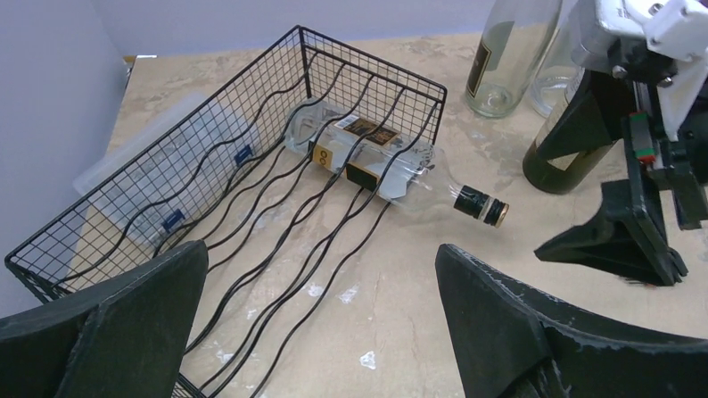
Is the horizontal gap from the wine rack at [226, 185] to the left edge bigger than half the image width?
No.
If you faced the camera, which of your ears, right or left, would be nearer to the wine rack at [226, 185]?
Right.
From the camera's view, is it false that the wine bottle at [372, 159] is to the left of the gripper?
Yes.
